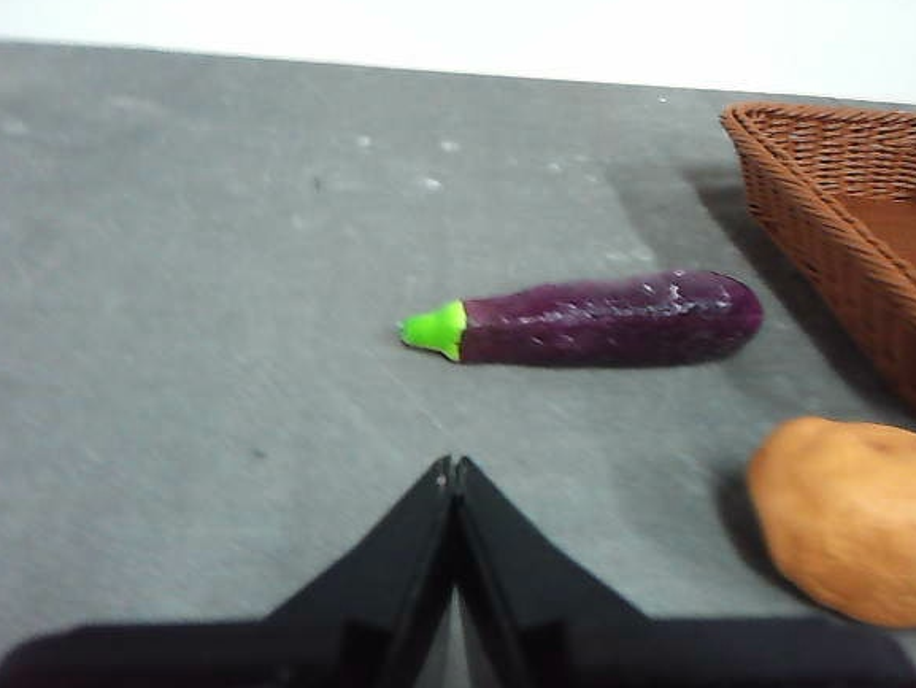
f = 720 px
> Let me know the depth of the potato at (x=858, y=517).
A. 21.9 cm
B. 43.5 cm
A.
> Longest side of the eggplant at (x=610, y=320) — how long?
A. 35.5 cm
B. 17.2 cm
B.
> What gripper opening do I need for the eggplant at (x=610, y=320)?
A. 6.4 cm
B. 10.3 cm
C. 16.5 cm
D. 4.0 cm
D.
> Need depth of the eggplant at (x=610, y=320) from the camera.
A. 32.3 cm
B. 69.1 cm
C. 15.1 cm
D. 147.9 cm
A.
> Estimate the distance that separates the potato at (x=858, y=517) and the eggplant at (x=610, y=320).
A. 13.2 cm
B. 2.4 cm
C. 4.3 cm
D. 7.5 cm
A.
